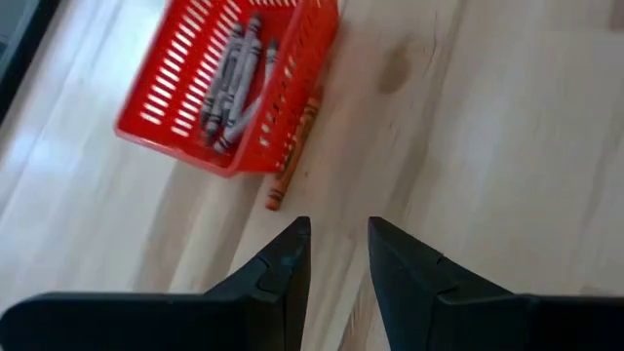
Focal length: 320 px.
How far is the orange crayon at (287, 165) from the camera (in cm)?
22.2
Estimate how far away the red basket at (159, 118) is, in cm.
22.7
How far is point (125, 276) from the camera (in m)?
0.255
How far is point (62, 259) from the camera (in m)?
0.292
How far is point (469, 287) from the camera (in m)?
0.060
